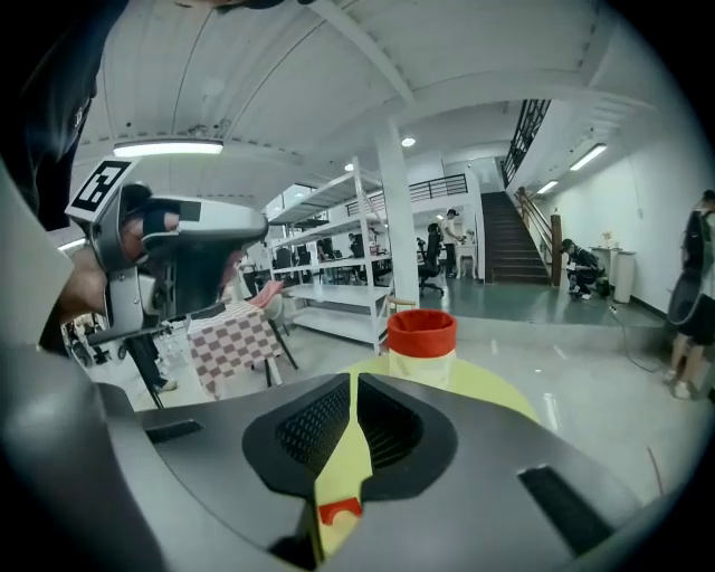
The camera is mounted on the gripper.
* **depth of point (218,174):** 79.2 in
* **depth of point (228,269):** 5.7 in
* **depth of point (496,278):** 103.3 in
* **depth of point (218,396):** 37.6 in
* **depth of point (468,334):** 62.9 in
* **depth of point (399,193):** 64.4 in
